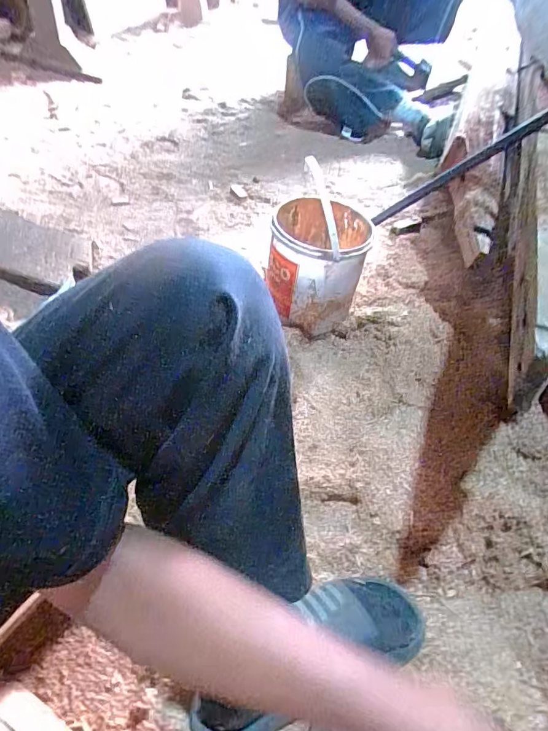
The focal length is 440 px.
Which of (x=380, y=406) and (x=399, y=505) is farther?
(x=380, y=406)

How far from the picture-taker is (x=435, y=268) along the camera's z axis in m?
0.959

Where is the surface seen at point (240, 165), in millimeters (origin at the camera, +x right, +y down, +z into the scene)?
(-104, -621, 1380)

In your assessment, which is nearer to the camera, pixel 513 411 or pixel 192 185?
pixel 513 411

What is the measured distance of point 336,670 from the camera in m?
0.249

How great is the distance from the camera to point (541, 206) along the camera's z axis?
0.481 metres

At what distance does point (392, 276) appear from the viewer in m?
0.952

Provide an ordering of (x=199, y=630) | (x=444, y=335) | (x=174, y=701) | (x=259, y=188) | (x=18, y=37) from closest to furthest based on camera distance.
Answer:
1. (x=199, y=630)
2. (x=174, y=701)
3. (x=444, y=335)
4. (x=259, y=188)
5. (x=18, y=37)

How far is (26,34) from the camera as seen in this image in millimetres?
1834

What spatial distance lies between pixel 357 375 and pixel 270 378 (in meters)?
0.520

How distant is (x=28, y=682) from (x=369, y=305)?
2.553 feet

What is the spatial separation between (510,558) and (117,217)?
1080 millimetres

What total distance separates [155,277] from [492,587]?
589 millimetres

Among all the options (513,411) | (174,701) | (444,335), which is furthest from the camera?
(444,335)

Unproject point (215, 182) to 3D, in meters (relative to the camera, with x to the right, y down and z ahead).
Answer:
(-0.167, -0.521, 1.262)

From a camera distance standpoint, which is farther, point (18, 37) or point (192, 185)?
point (18, 37)

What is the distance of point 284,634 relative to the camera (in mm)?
262

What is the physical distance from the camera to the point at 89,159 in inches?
51.64

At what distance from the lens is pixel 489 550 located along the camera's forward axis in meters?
0.580

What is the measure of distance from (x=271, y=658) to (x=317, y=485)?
1.286 feet

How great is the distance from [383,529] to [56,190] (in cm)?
116.4

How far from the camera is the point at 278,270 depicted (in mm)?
784

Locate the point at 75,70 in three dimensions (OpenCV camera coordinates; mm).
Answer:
(-832, -1236, 1860)
